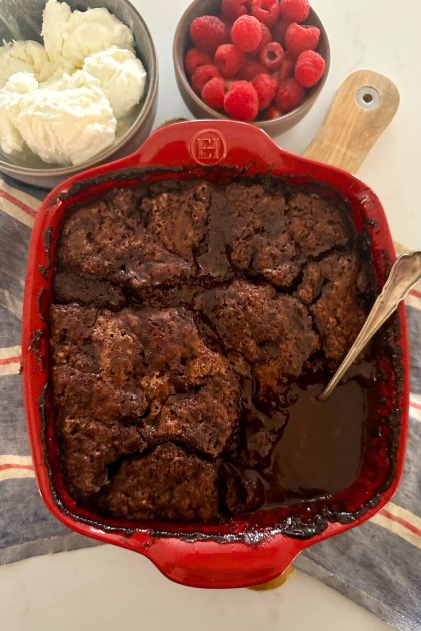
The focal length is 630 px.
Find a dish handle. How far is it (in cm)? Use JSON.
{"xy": [219, 560], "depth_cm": 35.2}
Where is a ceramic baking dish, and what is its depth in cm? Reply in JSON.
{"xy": [256, 531], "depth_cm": 37.8}
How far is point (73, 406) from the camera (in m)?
0.383
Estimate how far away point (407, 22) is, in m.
0.501
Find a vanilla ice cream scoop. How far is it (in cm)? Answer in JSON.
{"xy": [66, 120], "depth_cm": 40.6}
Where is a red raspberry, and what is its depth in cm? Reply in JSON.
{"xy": [242, 102], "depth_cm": 41.2}
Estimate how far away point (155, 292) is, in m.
0.399
